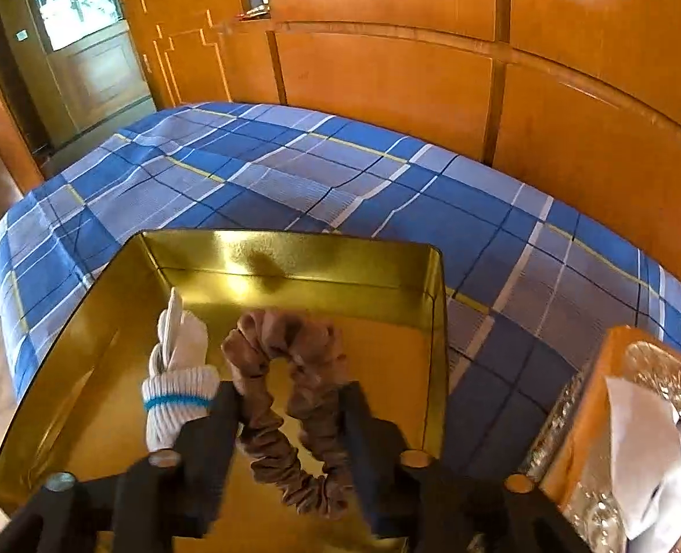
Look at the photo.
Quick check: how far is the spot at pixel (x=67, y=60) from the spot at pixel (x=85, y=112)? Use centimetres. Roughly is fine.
approx. 57 centimetres
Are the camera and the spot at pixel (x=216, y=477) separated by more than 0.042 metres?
yep
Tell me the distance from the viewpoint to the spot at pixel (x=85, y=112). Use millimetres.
approx. 2401 millimetres
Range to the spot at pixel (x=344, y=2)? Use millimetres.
approx. 397 millimetres
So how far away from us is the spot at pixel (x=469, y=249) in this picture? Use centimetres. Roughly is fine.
approx. 32 centimetres
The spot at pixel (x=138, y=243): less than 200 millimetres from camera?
nope
